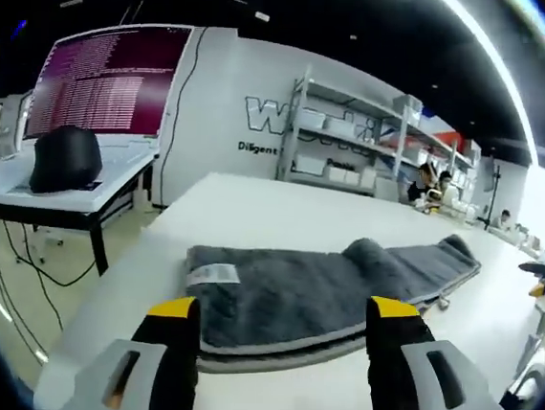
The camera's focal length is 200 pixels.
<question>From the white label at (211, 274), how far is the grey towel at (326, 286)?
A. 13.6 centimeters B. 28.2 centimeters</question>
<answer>A.</answer>
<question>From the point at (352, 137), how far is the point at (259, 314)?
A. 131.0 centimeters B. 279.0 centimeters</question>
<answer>B.</answer>
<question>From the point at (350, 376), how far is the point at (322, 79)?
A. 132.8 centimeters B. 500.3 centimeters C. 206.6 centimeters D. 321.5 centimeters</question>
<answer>D.</answer>
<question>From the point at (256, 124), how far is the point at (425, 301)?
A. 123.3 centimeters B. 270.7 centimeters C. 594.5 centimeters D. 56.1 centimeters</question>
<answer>B.</answer>
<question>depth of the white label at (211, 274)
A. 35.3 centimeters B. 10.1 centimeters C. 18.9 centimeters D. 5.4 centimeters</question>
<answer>C.</answer>
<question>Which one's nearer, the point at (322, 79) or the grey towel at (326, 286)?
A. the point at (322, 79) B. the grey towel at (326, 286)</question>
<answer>B.</answer>
